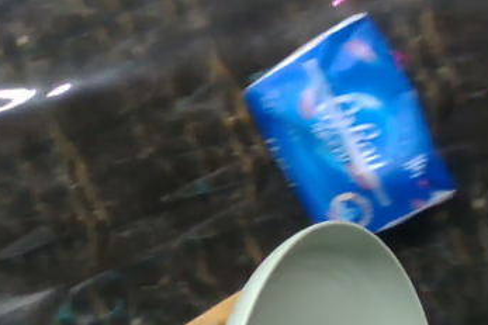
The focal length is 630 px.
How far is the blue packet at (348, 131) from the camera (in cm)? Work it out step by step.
Physical span ~ 14.1 cm
Edges: (300, 49), (401, 220)
Span in pixels = sqrt((401 - 300)**2 + (220 - 49)**2) = 199 px
Distance = focal length * physical span / span in pixels = 630 * 14.1 / 199 = 44.6 cm
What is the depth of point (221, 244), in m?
0.530
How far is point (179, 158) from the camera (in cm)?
52.4
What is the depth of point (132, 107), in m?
0.524
